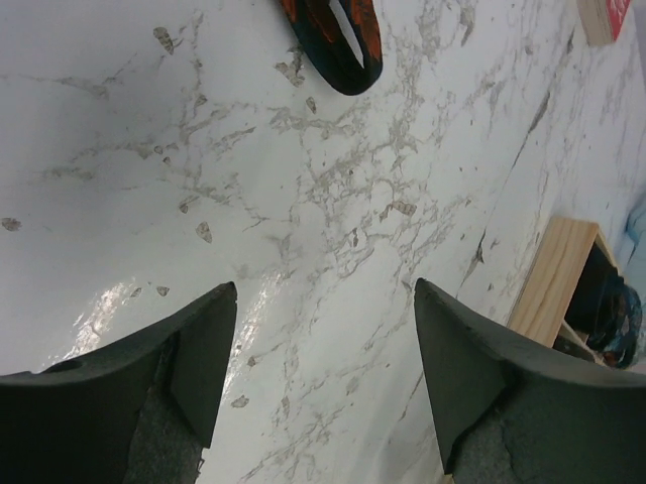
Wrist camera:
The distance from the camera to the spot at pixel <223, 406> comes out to 22.1 centimeters.
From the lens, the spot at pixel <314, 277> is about 24.4 centimeters away.
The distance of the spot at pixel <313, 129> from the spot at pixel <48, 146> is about 12.4 centimeters.
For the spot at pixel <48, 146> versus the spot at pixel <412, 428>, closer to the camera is the spot at pixel <48, 146>.
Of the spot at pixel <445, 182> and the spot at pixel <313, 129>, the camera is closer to the spot at pixel <313, 129>.
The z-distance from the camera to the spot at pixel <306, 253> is 23.6 centimeters.
